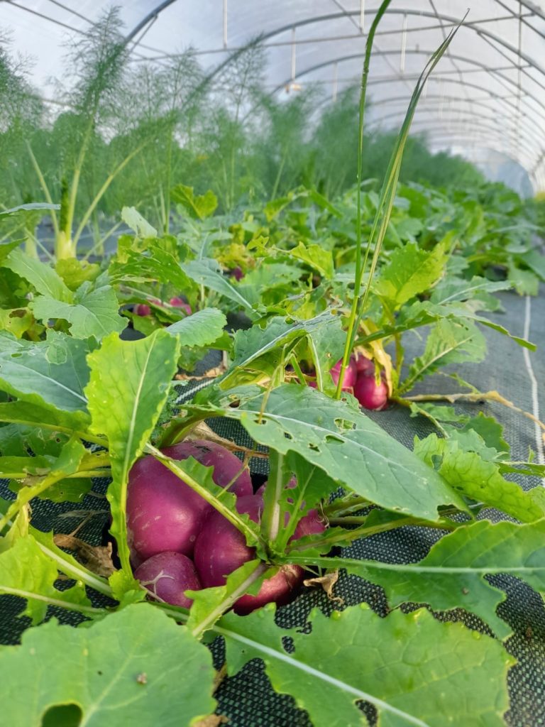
1. From this vantage point, how far off is the purple turnip at (174, 498) in centimetres? Round it. Answer in JSON.
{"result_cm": 40}
